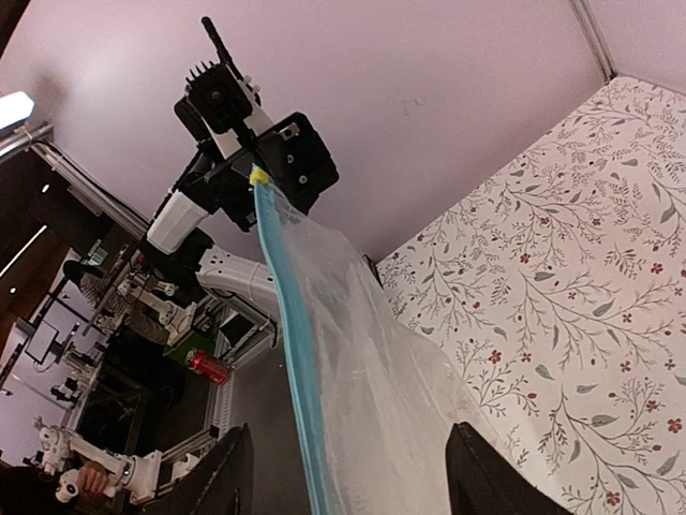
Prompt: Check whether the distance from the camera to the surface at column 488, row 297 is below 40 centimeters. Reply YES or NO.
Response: NO

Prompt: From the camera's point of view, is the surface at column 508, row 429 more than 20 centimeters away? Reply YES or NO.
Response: YES

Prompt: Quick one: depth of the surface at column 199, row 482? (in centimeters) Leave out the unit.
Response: 6.5

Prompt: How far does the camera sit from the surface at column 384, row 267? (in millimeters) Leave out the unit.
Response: 753

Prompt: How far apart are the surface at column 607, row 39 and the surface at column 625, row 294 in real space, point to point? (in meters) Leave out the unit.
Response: 0.584

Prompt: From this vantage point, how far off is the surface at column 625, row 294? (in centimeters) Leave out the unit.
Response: 36.1

